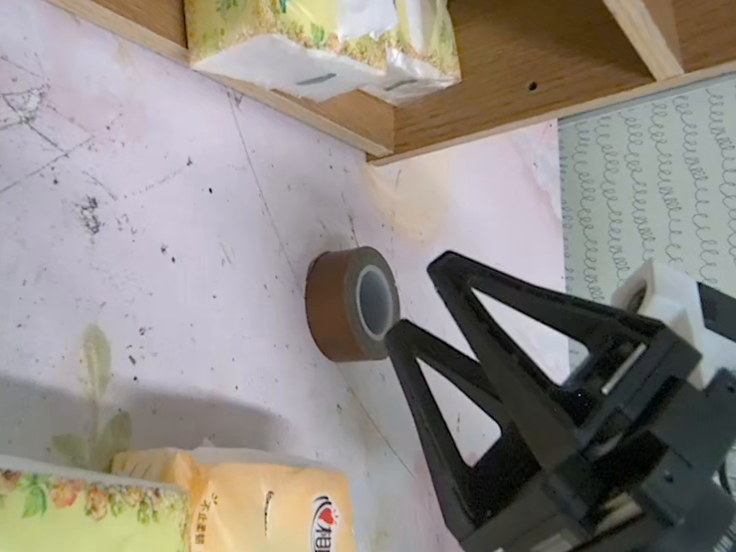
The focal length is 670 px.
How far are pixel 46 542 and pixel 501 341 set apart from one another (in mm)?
161

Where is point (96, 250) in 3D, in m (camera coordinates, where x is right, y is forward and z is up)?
(-0.105, 0.243, 0.009)

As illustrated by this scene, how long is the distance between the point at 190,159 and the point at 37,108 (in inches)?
3.17

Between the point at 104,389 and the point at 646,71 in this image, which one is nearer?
the point at 104,389

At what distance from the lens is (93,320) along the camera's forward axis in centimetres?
23.9

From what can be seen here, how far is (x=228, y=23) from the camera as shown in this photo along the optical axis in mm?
253

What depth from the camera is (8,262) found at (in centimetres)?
21.1

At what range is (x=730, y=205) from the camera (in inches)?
31.29

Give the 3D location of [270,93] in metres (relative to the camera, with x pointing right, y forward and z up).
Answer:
(-0.050, 0.324, 0.085)

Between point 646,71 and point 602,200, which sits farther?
point 602,200

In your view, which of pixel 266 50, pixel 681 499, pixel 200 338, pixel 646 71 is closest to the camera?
pixel 681 499

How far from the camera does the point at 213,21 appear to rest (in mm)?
257

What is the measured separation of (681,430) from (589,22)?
0.219 metres

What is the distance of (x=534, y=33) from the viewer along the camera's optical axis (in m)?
0.388

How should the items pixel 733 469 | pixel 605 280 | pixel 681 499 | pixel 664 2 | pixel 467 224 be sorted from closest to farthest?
pixel 681 499 → pixel 664 2 → pixel 467 224 → pixel 733 469 → pixel 605 280

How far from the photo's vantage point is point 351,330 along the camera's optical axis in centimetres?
34.8

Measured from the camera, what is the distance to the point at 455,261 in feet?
0.896

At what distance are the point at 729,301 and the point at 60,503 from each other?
278 mm

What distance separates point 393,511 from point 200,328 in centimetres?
18.0

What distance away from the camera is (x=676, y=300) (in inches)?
12.26

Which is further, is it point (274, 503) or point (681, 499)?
point (274, 503)

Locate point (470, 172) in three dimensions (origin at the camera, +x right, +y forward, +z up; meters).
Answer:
(0.079, 0.585, 0.083)

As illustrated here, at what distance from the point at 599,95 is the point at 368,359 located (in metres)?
0.173
